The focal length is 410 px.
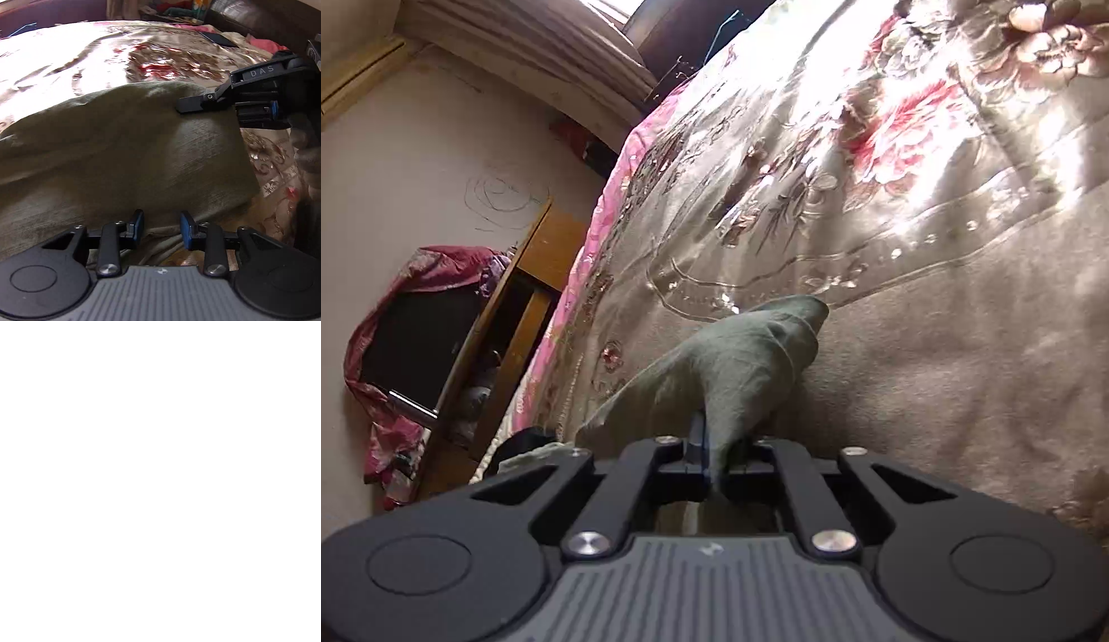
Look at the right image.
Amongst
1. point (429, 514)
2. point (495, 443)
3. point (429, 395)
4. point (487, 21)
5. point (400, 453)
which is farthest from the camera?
point (487, 21)

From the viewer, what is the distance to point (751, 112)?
48.6 cm

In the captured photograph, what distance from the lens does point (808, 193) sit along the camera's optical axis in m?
0.28

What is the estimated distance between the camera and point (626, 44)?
1831mm

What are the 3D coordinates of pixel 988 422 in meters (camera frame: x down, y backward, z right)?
(0.035, -0.120, 0.095)

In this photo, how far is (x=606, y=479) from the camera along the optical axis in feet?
0.24

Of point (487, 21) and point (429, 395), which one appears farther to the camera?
point (487, 21)

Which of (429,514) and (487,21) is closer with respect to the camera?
(429,514)

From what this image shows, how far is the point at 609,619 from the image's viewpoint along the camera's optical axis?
0.04 meters

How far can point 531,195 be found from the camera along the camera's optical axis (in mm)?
2065

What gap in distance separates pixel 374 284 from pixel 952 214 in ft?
6.34

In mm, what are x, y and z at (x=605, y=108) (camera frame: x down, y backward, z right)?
(-1175, -2047, -603)

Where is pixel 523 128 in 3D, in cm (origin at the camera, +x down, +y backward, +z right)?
(-115.9, -214.0, -115.0)

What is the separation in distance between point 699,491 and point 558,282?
1.45 meters

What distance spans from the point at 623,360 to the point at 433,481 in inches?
40.04

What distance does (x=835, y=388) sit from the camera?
0.19 metres

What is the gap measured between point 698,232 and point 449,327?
1.44 m

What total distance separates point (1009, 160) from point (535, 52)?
8.185 ft

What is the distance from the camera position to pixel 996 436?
11.5 centimetres

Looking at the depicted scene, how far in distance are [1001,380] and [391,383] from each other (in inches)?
67.15

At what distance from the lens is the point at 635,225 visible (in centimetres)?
61.6

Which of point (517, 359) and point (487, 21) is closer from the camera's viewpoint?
point (517, 359)

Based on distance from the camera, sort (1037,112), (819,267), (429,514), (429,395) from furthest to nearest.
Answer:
(429,395) → (819,267) → (1037,112) → (429,514)
